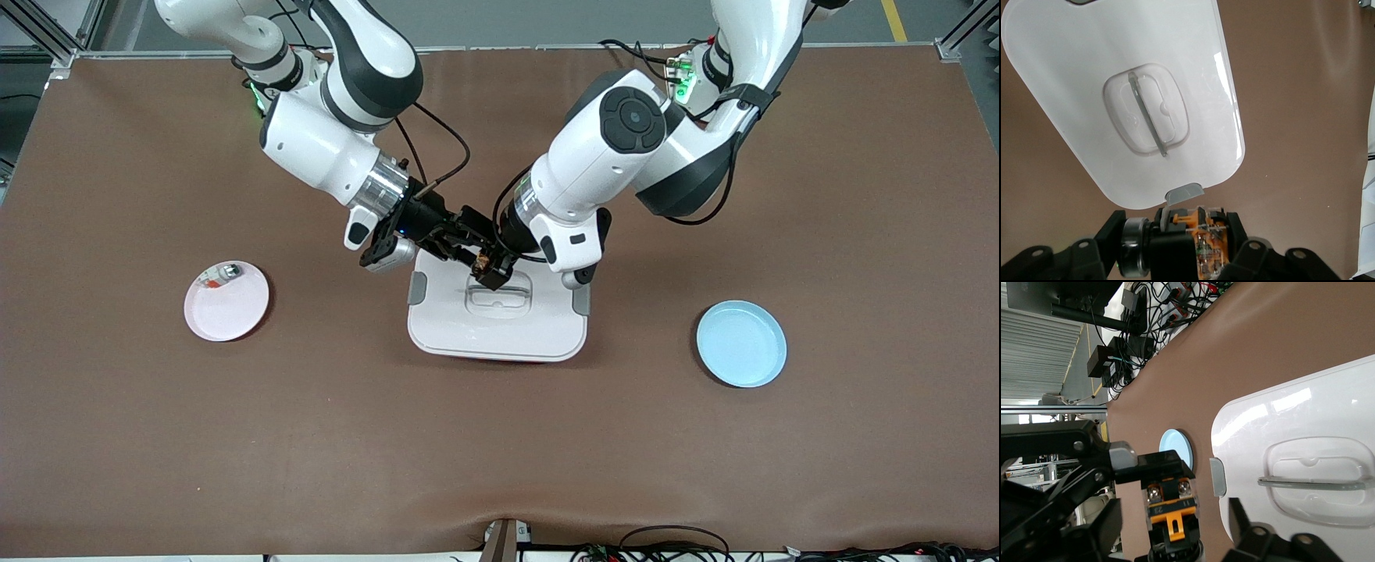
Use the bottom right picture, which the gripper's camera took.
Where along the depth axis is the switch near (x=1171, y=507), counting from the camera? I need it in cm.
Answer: 13.8
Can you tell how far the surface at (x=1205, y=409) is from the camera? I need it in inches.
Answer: 24.7
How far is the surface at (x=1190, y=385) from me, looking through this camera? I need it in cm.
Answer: 68.3
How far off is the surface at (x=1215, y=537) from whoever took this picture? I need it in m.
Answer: 0.603
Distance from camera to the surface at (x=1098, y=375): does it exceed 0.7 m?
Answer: yes
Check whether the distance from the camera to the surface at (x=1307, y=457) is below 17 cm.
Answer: no
